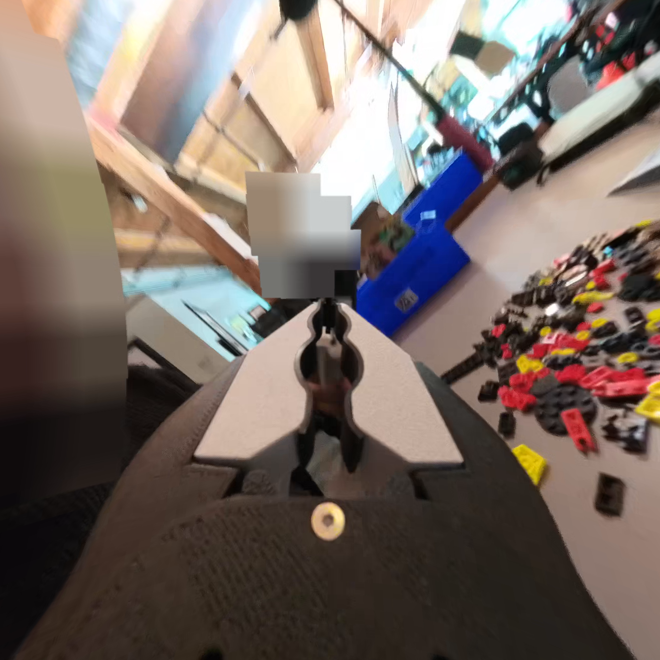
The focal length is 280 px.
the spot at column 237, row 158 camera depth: 439 cm
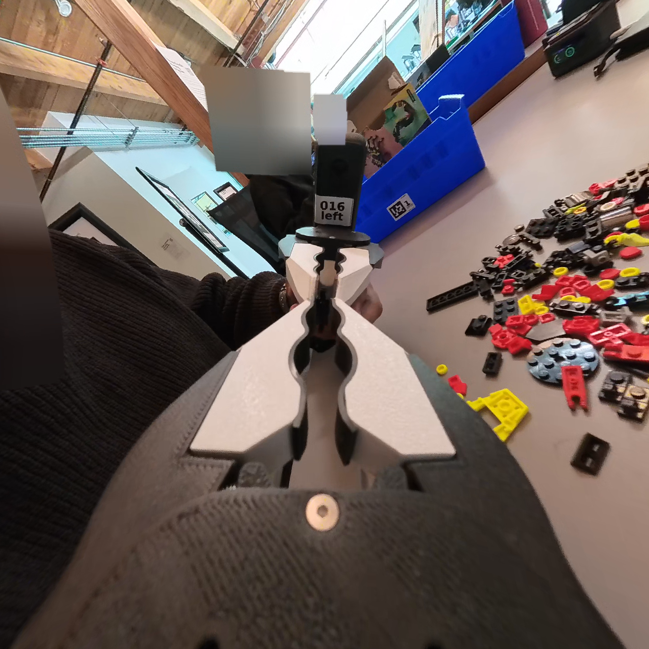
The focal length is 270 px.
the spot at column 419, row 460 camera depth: 6 cm
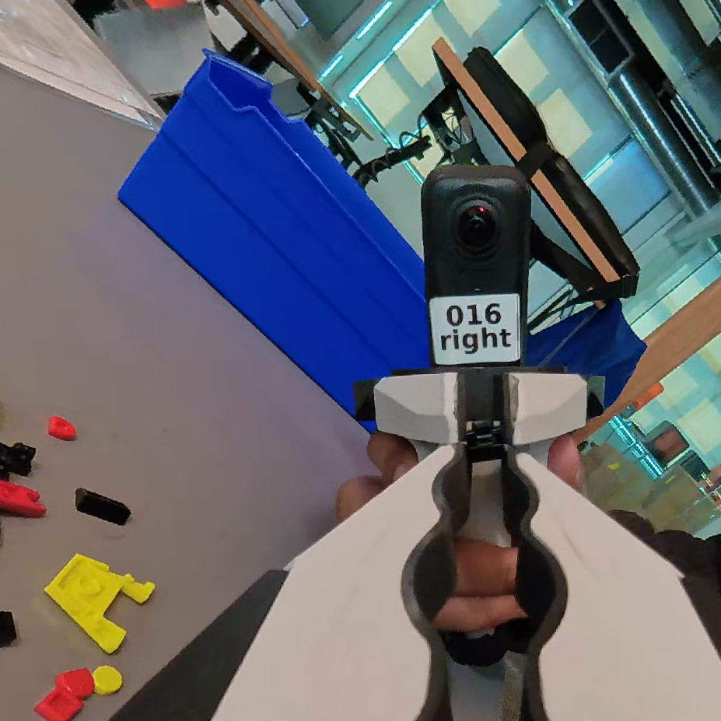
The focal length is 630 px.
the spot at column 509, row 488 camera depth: 12 cm
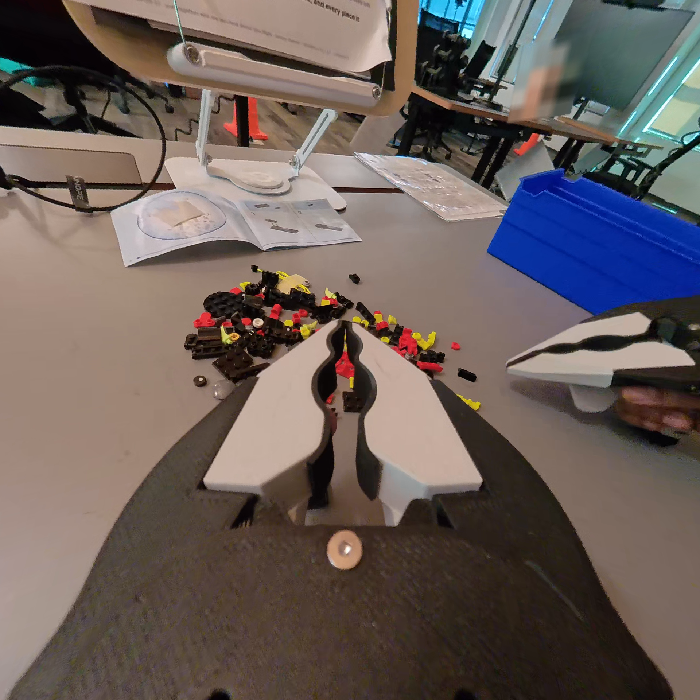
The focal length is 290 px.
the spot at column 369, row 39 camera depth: 31 cm
